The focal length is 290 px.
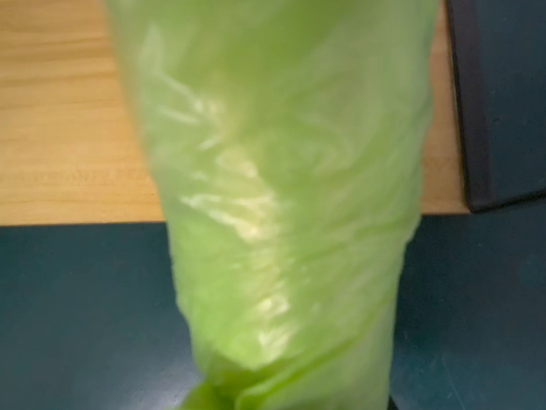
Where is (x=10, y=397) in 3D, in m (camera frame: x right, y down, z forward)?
(-0.144, 0.099, 0.166)

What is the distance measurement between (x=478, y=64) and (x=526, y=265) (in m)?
0.097

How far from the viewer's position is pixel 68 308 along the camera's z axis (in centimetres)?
16.8

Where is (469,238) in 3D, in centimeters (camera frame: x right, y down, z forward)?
(9.9, 1.6, 14.2)

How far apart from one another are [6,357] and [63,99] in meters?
0.138

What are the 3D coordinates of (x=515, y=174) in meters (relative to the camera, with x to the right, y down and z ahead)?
(0.122, -0.014, 0.142)

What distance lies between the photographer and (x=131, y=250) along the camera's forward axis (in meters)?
0.167

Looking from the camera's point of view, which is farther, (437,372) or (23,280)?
(23,280)

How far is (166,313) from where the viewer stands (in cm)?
16.0

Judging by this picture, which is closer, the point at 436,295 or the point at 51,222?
the point at 436,295

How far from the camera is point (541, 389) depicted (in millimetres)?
128

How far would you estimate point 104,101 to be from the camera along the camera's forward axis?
16.9 centimetres

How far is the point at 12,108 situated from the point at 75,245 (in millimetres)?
82

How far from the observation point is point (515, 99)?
14.7 centimetres

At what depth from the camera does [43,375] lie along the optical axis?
0.165 m

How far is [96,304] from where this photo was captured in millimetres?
166

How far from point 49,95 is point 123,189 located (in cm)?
6.8

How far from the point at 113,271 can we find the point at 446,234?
0.179m

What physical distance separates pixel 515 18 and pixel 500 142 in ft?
0.209

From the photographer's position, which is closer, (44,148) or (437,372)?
(437,372)

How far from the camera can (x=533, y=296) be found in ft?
0.440
